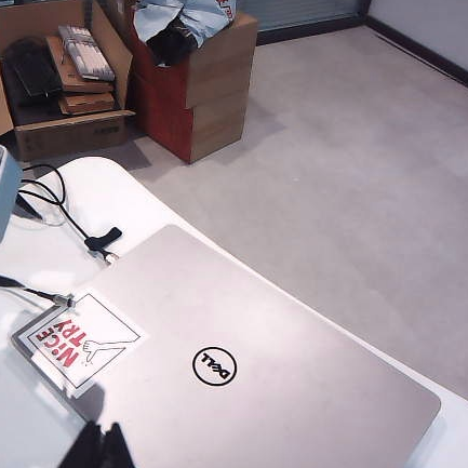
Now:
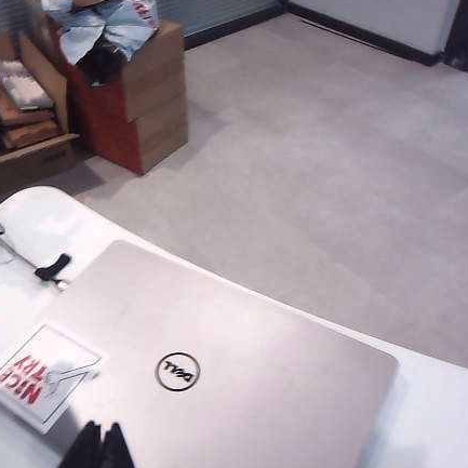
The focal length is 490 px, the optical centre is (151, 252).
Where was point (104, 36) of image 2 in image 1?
[179, 18]
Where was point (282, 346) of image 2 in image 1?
[324, 362]
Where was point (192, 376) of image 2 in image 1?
[229, 374]
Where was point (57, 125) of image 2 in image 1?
[115, 100]
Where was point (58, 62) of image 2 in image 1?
[128, 37]
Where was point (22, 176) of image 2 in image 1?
[72, 144]
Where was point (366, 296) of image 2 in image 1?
[395, 328]
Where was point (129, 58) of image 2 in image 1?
[199, 45]
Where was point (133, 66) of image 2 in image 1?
[202, 53]
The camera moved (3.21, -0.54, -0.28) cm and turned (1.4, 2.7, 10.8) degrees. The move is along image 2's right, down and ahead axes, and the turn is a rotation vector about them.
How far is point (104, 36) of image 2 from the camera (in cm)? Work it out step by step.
In image 1: (179, 18)
Lens distortion: small
With the camera's turn undone = (179, 18) rotated by (-1.4, -2.7, -10.8) degrees = (113, 33)
Parallax in x = 113 - 104 = 9 px, too small to triangulate
Estimated depth: about 149.3 cm
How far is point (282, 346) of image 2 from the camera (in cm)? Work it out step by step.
In image 1: (324, 362)
Lens distortion: small
With the camera's turn undone = (324, 362) rotated by (-1.4, -2.7, -10.8) degrees = (318, 341)
Parallax in x = 318 - 282 = 36 px
Pixels from centre = 318 - 151 = 167 px
Depth = (focal length * move right - pixels from centre * move ahead) / parallax = (490 * 3.21 - 167 * (-0.28)) / 36 = (1572.9 - (-46.76)) / 36 = 1619.66 / 36 = 45.0 cm
